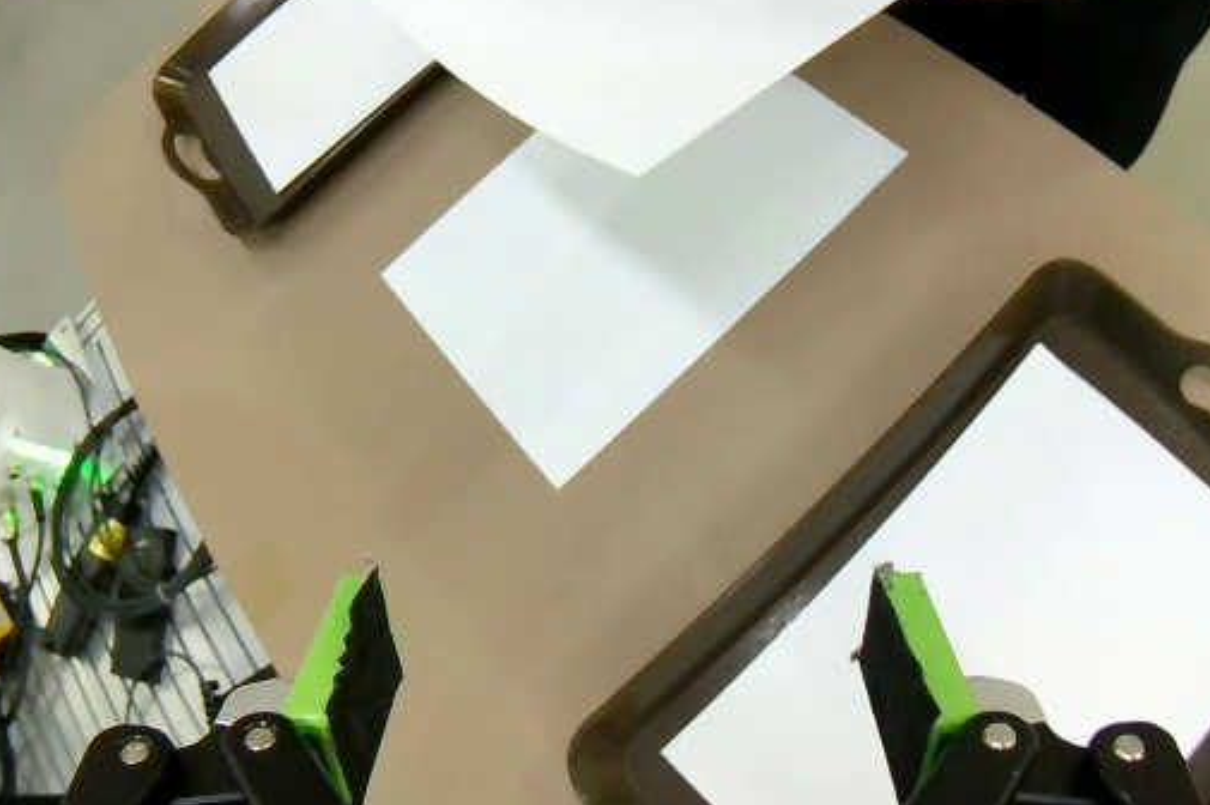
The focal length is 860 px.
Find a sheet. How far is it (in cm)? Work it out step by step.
Pixel: (576, 281)
Endpoints: (468, 382), (792, 80)
Apparent size = √((792 − 468)² + (382 − 80)²) = 443 px
Actual size ≈ 29.1 cm
Distance from the camera = focal length × actual size ÷ apparent size = 860 × 29.1 ÷ 443 = 56.5 cm
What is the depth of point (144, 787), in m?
0.08
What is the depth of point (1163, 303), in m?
0.43
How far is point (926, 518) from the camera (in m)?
0.42
